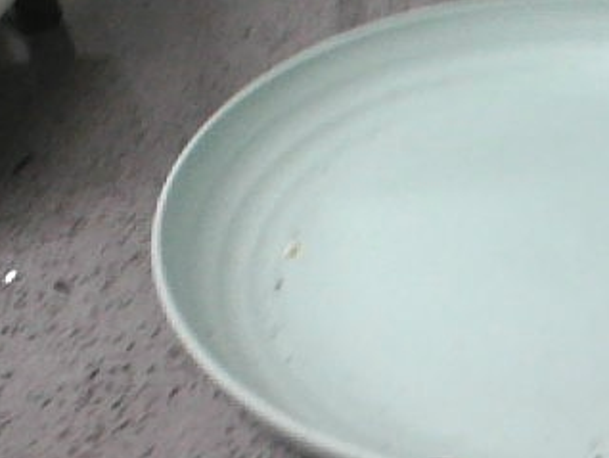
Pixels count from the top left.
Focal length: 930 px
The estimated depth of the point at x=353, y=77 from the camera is 30.4 centimeters.
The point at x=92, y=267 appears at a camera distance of 27.7 centimeters.
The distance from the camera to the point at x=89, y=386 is 23.8 centimeters.
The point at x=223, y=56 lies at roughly 37.8 centimeters from the camera.
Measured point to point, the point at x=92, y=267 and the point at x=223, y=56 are 13.0 centimeters apart.
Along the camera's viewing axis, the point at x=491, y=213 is 26.0 centimeters out.
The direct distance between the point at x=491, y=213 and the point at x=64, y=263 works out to 12.3 centimeters.
